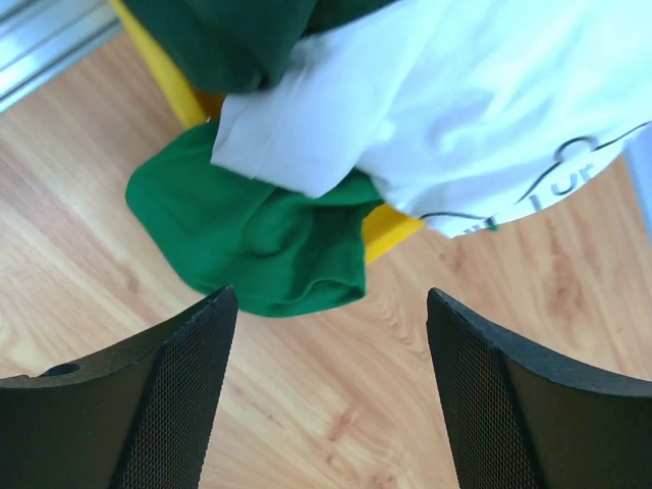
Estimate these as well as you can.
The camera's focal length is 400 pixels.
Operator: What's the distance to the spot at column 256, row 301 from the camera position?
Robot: 21.3cm.
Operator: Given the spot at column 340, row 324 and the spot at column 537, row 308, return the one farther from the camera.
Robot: The spot at column 537, row 308.
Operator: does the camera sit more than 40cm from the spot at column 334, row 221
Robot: No.
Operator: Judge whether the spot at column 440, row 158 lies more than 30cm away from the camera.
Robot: No.
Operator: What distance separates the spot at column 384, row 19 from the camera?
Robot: 13.9cm.
